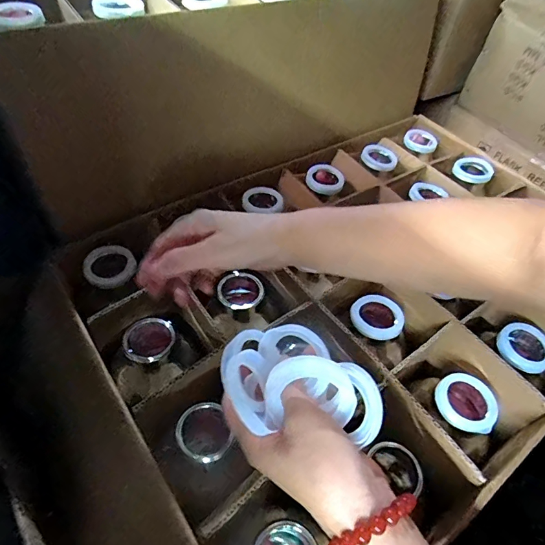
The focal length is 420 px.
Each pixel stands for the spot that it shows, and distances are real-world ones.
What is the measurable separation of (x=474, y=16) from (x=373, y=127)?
0.854ft

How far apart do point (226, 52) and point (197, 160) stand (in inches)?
5.45

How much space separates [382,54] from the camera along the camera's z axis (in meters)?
0.70

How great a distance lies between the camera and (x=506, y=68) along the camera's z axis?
729mm

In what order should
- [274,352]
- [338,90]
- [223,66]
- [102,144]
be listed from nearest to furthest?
1. [274,352]
2. [102,144]
3. [223,66]
4. [338,90]

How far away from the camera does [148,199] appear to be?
0.54 meters

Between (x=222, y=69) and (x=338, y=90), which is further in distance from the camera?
(x=338, y=90)

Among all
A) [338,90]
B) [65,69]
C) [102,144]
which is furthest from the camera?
[338,90]

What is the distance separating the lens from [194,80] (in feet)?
1.75

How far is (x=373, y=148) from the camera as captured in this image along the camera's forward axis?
706 millimetres

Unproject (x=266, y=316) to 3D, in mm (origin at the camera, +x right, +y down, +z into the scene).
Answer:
(-7, 52, 508)

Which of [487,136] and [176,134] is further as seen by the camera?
[487,136]

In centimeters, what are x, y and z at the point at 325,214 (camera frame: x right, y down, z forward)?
(4.6, -5.0, 36.3)

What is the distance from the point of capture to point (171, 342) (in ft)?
1.43

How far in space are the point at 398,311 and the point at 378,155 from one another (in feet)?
1.08

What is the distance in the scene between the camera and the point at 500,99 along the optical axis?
0.76 meters

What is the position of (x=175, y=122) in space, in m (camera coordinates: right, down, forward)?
(-0.123, -0.190, 0.539)

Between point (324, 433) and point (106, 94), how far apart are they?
0.42m

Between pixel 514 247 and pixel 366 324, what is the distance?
0.598 feet

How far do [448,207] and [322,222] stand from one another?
0.339 ft

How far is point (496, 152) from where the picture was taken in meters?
0.79

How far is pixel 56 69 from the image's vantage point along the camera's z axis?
43.9 centimetres

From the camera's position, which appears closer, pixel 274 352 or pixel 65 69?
pixel 274 352
